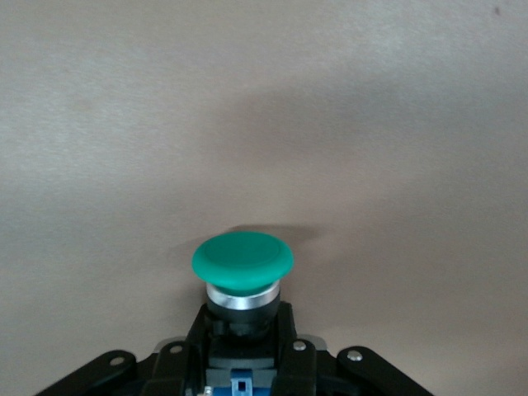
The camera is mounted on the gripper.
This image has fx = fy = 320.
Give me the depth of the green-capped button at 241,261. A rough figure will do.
12 centimeters.

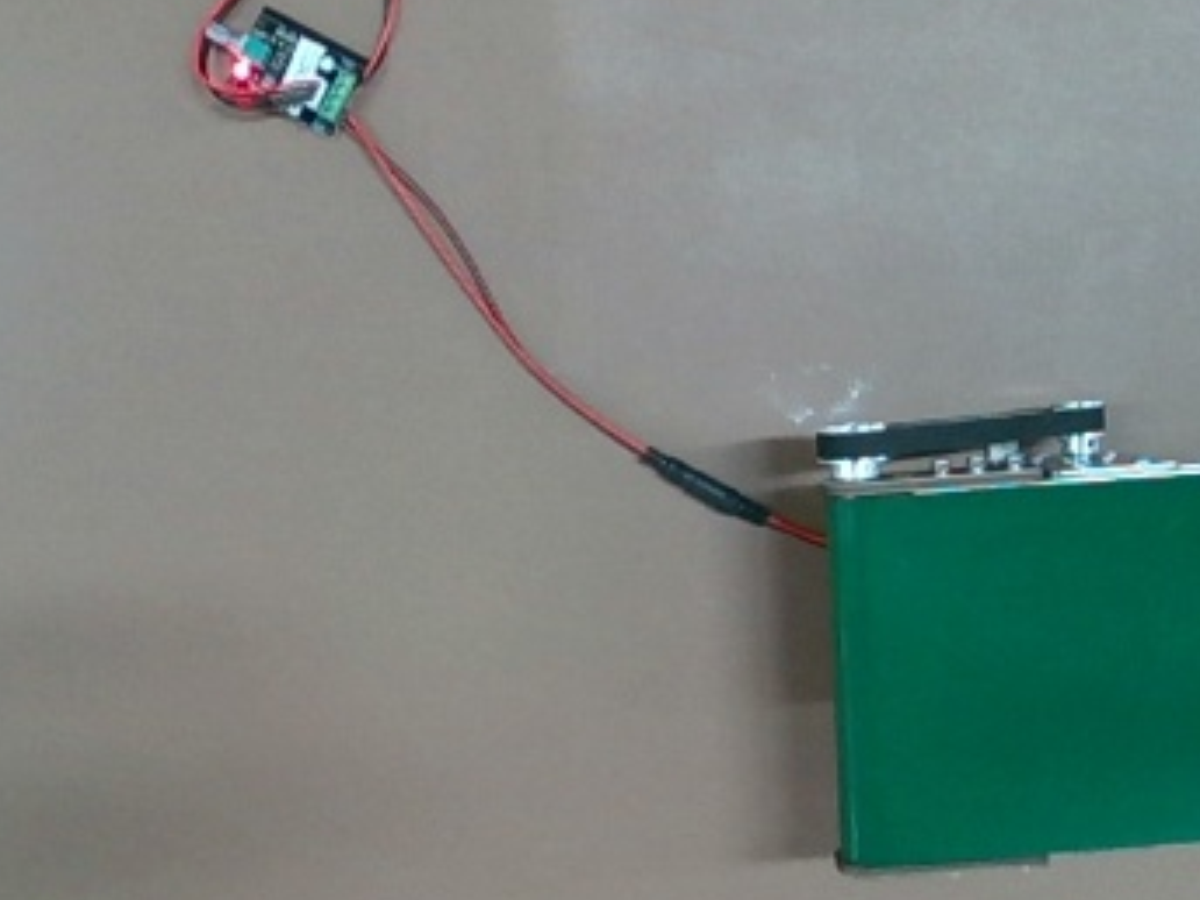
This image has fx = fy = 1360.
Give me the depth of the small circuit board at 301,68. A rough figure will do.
55 centimeters.

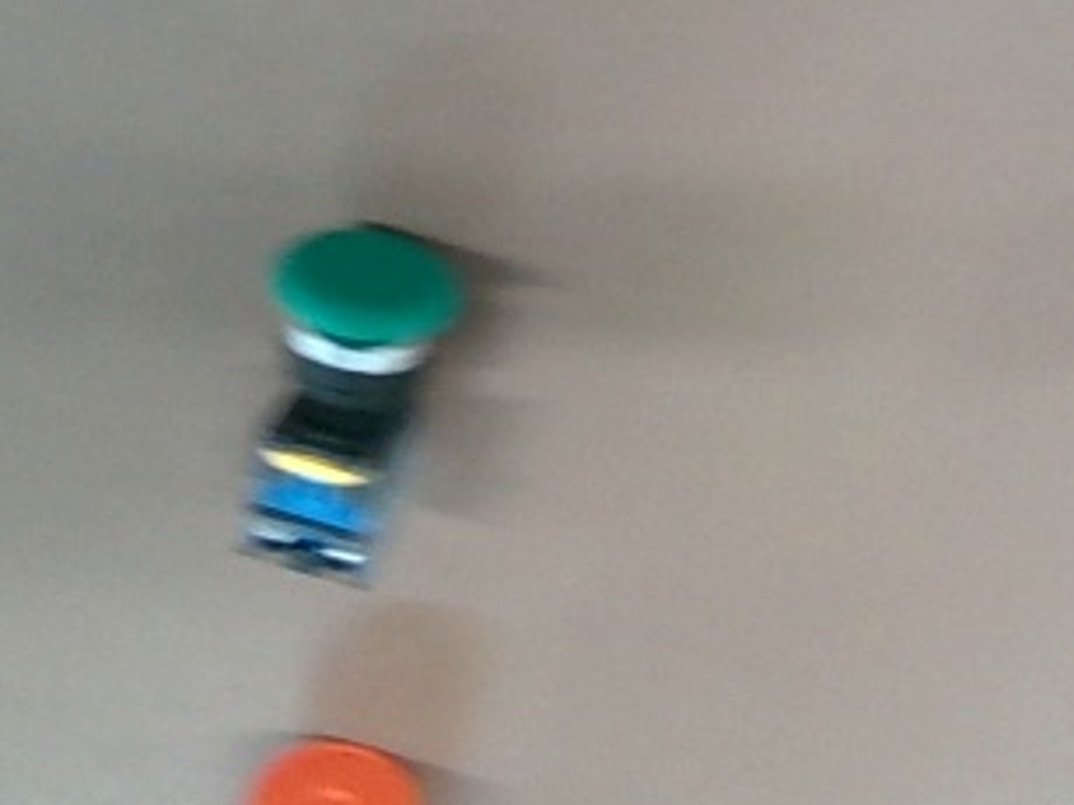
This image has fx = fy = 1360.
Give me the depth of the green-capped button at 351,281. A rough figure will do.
29 centimeters.

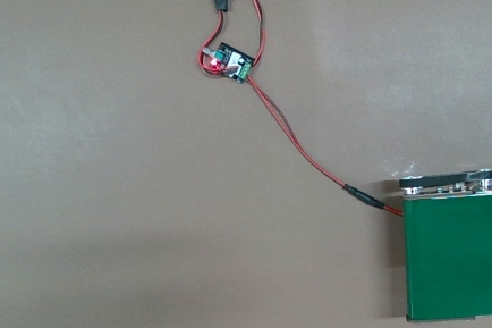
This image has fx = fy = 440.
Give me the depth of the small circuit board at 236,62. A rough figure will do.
56 centimeters.

